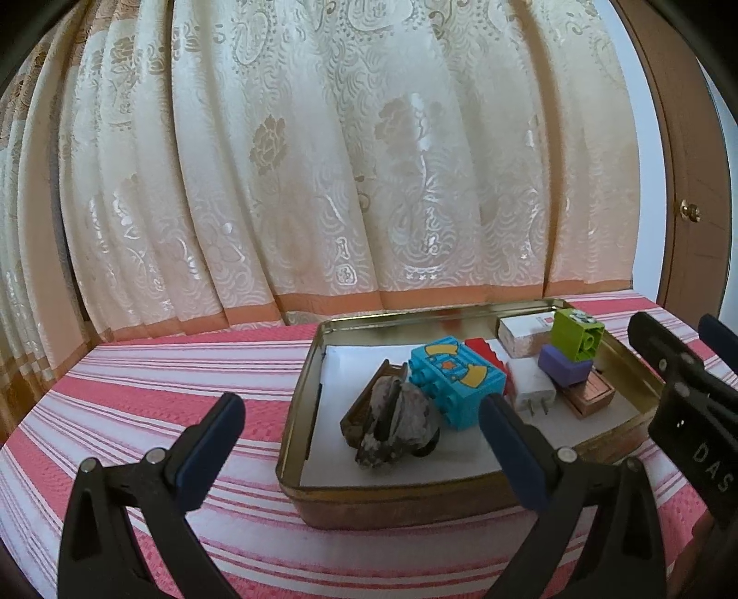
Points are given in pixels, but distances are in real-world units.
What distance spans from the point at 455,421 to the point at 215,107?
1.534ft

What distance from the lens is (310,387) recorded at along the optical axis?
0.753 feet

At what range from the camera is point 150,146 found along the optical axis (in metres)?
0.268

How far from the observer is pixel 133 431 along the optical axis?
0.215 m

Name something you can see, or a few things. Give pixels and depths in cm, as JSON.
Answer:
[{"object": "red brick", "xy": [485, 348], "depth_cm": 24.4}, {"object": "grey rock", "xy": [397, 426], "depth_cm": 15.8}, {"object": "white plug adapter", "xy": [531, 387], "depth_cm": 19.5}, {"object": "purple block", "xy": [563, 367], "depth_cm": 18.0}, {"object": "blue toy brick", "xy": [455, 385], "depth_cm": 16.5}, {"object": "cream patterned curtain", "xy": [323, 161], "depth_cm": 30.8}]

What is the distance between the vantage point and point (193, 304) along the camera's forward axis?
1.314 ft

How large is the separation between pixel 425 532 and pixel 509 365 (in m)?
0.161

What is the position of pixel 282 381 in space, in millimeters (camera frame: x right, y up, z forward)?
(-85, -72, 291)

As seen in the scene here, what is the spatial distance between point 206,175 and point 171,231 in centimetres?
10.5

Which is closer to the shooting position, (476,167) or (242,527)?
(242,527)

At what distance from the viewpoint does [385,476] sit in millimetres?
170

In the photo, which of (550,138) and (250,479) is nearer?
(250,479)

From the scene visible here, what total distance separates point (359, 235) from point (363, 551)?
0.338 m

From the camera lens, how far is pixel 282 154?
315 mm

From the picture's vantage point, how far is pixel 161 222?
325mm

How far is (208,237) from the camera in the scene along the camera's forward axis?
342 millimetres

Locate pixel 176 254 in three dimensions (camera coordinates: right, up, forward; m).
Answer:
(-0.281, 0.092, 0.356)

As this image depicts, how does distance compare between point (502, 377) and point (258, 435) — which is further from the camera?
point (258, 435)
